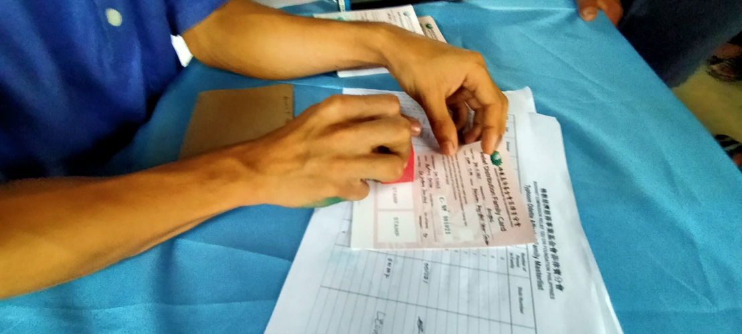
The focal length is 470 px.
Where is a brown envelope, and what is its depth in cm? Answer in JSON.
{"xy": [236, 117], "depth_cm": 48.7}
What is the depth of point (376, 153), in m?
0.409
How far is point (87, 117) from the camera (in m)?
0.464
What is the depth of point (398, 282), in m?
0.360
